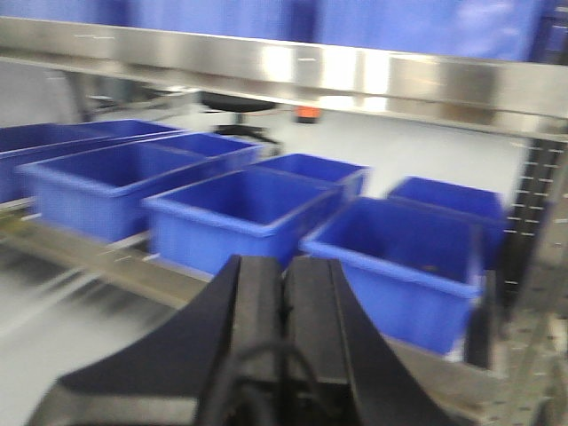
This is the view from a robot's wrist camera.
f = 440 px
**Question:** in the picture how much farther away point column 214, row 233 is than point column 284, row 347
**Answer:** around 91 cm

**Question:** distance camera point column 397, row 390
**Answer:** around 7 cm

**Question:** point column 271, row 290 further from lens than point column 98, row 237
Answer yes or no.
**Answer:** no

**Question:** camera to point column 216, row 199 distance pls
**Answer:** around 129 cm

